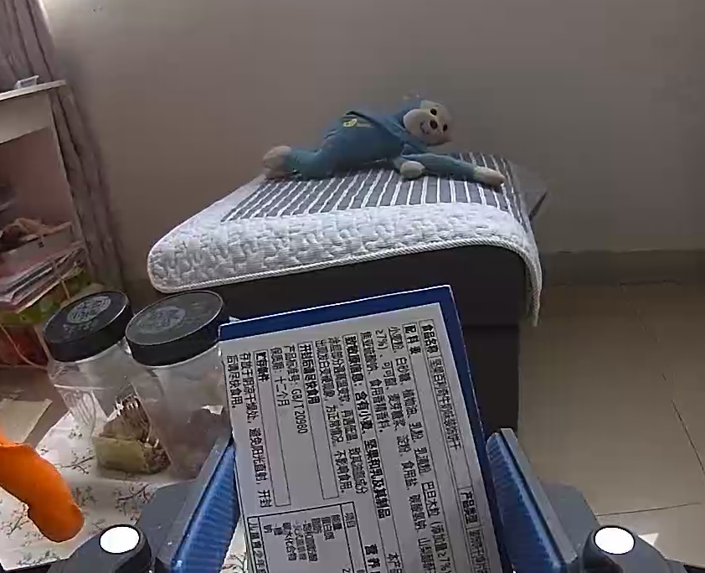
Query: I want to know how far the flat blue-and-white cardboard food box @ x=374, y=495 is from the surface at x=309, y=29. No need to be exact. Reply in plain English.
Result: The actual distance between the flat blue-and-white cardboard food box @ x=374, y=495 and the surface at x=309, y=29 is close to 122 centimetres.
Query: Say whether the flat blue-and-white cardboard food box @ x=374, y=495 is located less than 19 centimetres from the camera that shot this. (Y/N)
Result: Y.
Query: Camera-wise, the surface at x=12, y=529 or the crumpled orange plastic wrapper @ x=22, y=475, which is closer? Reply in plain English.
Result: The surface at x=12, y=529 and the crumpled orange plastic wrapper @ x=22, y=475 differ in depth, and the closer of them is the crumpled orange plastic wrapper @ x=22, y=475.
